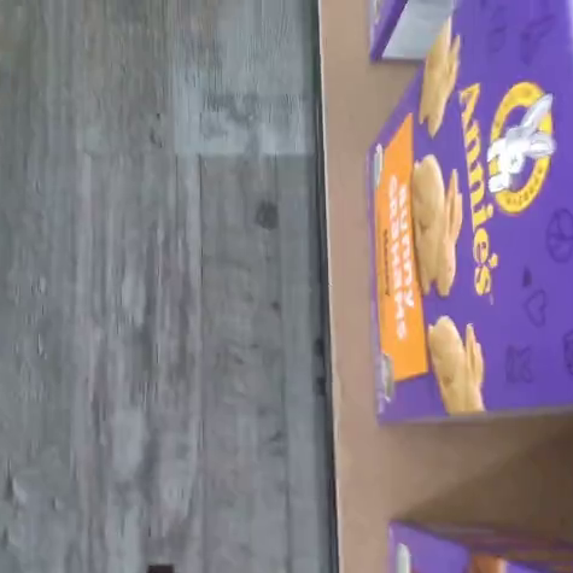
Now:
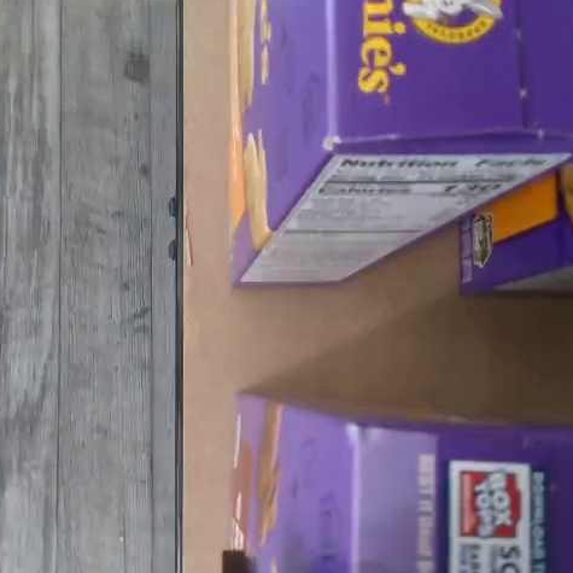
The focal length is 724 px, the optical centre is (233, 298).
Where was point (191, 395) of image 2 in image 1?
[347, 522]
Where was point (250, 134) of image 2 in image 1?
[445, 317]
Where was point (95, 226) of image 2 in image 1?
[234, 357]
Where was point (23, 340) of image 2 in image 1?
[172, 463]
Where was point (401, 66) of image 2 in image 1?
out of view
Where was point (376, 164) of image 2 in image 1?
out of view
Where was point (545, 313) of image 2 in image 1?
out of view
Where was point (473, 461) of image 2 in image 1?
out of view
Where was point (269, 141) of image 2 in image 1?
[490, 342]
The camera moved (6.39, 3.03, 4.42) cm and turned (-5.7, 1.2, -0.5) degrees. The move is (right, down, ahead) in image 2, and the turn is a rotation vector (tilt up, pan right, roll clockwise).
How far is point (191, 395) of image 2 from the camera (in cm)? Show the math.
Match in image 1: (347, 522)
Lens distortion: small
With the camera's turn undone = (347, 522) rotated by (5.7, -1.2, 0.5) degrees = (327, 446)
Shift in x = 327 - 191 = 136 px
Pixels from centre = 327 - 233 = 94 px
Depth = (focal length * move right - pixels from centre * move ahead) / shift = (724 * 6.39 - 94 * 4.42) / 136 = (4626.36 - 415.48) / 136 = 4210.88 / 136 = 31.0 cm
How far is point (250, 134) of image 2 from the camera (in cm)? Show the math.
Match in image 1: (445, 317)
Lens distortion: small
With the camera's turn undone = (445, 317) rotated by (5.7, -1.2, 0.5) degrees = (429, 247)
Shift in x = 429 - 250 = 179 px
Pixels from centre = 429 - 233 = 196 px
Depth = (focal length * move right - pixels from centre * move ahead) / shift = (724 * 6.39 - 196 * 4.42) / 179 = (4626.36 - 866.32) / 179 = 3760.04 / 179 = 21.0 cm
